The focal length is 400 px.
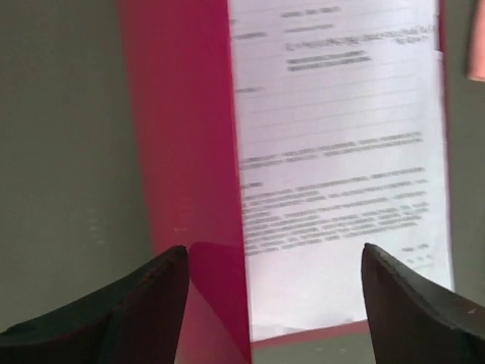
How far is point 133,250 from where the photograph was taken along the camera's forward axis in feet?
1.054

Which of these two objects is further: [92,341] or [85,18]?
[85,18]

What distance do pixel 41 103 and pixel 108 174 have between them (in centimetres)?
6.9

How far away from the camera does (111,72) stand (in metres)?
0.306

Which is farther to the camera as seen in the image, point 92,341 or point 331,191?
point 331,191

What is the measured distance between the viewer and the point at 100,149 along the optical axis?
31.2 cm

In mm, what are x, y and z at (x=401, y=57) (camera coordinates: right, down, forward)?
(126, -99, 312)

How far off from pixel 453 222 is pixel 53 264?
1.089 ft

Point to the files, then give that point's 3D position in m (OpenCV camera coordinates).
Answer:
[337,142], at (0.077, -0.032, 0.318)

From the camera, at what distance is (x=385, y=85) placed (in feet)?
1.030

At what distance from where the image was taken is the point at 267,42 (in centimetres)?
30.7

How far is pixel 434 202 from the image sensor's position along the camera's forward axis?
326 millimetres

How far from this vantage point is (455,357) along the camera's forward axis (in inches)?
2.60

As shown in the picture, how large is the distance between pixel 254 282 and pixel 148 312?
0.768 feet

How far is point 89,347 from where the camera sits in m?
0.071

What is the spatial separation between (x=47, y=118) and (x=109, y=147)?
0.049m

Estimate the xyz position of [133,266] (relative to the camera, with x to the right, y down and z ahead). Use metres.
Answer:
(-0.087, 0.068, 0.323)
